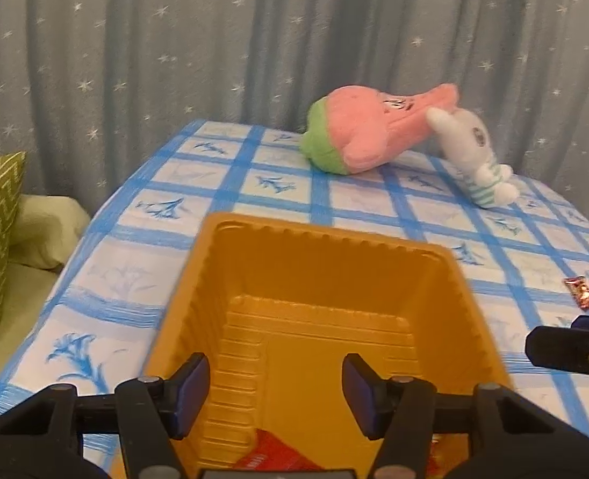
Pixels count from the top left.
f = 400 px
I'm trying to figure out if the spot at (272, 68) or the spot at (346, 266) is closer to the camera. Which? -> the spot at (346, 266)
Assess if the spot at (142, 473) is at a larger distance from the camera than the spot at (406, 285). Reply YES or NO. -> NO
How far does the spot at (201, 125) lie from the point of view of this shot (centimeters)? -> ~72.9 centimeters
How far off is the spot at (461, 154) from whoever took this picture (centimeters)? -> ~53.7 centimeters
